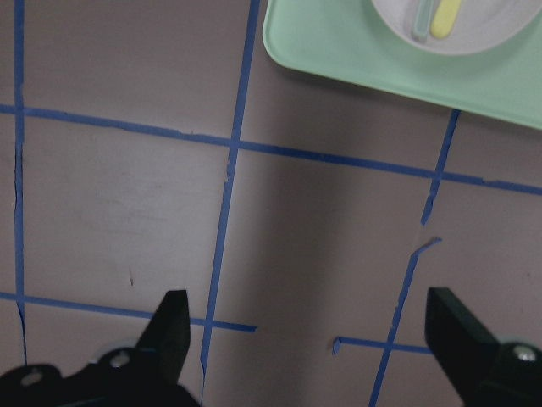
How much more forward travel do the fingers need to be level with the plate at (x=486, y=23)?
0.283 m
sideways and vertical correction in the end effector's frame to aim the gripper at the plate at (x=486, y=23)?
right 0.193 m, up 0.165 m
